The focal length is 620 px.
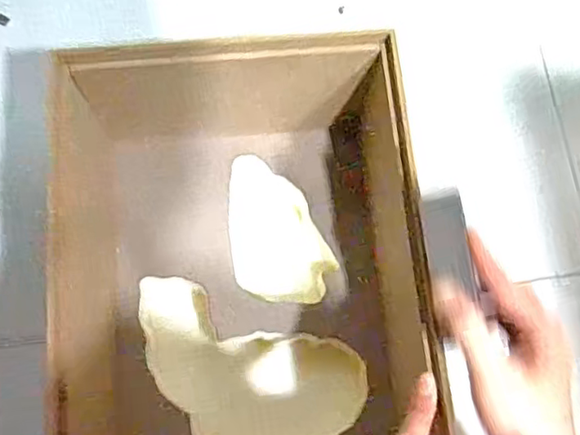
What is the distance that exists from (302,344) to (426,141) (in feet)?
0.860

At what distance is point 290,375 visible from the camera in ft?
1.783

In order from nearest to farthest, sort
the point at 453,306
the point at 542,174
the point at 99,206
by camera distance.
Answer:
1. the point at 453,306
2. the point at 99,206
3. the point at 542,174

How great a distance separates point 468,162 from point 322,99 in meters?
0.178

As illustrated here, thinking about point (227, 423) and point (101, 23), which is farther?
point (101, 23)

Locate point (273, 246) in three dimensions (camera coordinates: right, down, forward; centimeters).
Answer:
(-1.5, 2.6, 56.1)

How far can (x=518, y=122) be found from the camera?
2.086 feet

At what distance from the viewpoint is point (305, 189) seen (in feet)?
1.853

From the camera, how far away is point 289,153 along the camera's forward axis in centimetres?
57.5

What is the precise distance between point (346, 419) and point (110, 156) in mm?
298

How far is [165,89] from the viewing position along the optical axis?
53.7cm

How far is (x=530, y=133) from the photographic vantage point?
62.9cm

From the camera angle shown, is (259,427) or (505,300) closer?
(505,300)

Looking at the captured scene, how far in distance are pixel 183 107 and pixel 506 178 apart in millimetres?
325

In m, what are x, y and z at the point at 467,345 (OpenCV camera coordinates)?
(0.101, 0.073, 0.353)

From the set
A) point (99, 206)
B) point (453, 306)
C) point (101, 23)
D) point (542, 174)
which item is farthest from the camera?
point (101, 23)

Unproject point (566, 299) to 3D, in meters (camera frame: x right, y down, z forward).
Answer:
(0.260, 0.077, 0.585)

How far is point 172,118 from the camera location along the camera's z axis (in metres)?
0.545

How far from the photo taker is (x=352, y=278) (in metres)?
0.538

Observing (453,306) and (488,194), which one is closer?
(453,306)

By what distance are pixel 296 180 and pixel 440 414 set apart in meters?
0.259

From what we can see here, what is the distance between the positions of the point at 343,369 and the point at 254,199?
170 mm

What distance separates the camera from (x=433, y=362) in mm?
388
